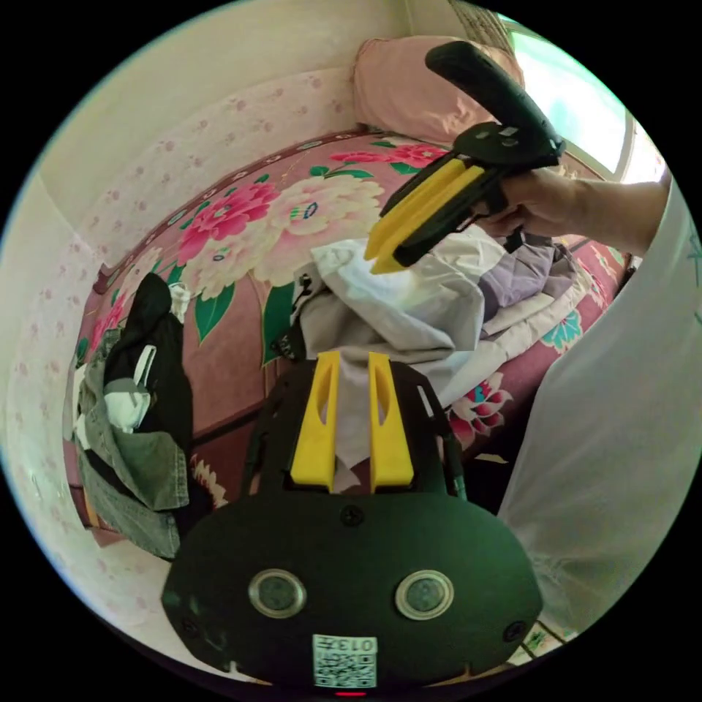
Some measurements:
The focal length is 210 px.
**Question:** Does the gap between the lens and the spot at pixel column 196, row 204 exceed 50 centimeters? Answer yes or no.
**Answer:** yes

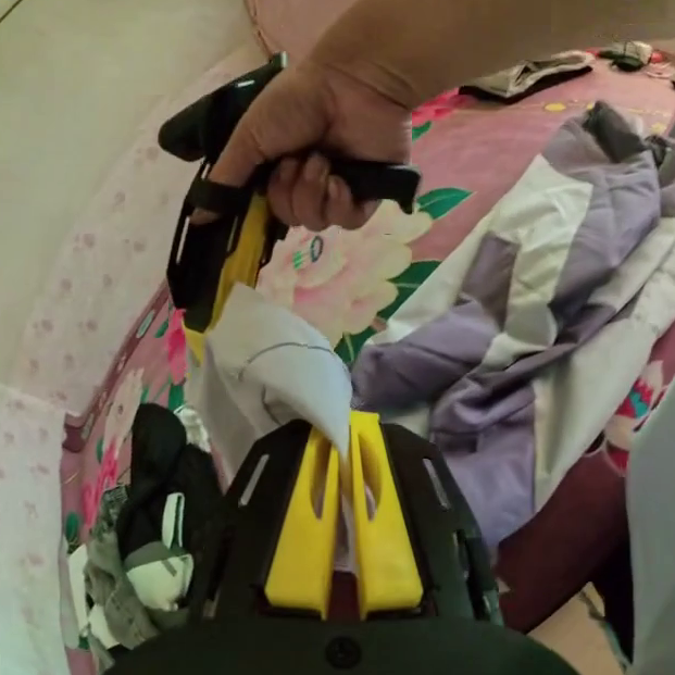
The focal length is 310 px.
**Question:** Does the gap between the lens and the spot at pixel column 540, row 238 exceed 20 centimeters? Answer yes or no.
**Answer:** yes

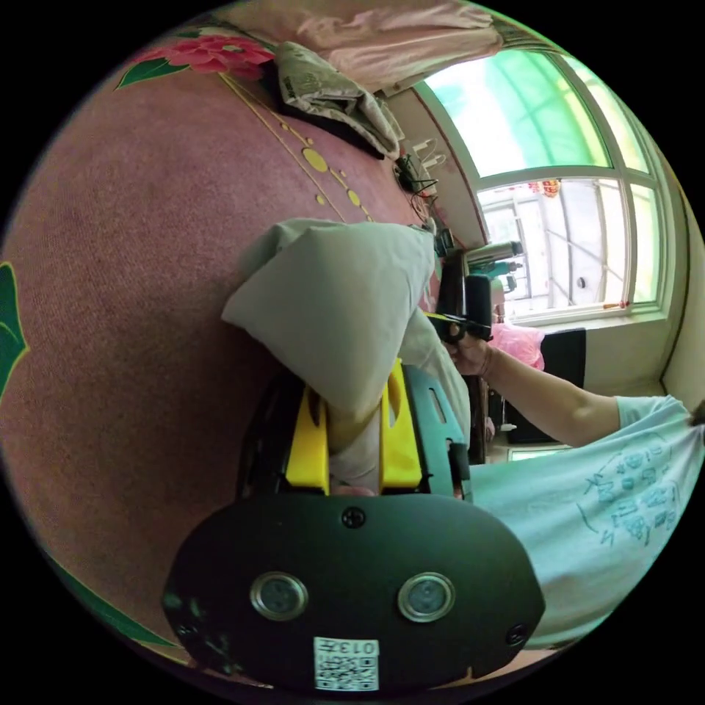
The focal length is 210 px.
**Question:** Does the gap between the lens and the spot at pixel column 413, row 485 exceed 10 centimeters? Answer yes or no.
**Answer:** no

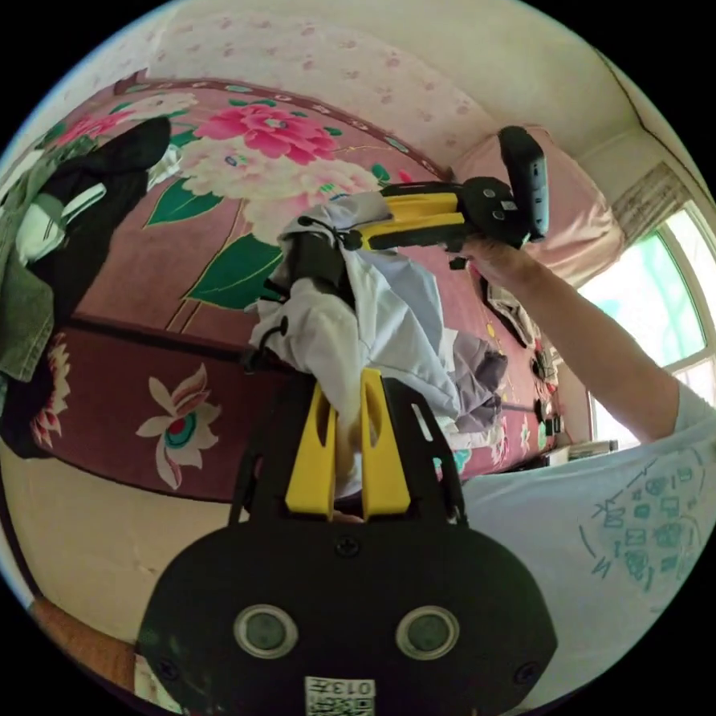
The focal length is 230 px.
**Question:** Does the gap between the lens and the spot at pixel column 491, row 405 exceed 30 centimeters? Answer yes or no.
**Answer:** yes

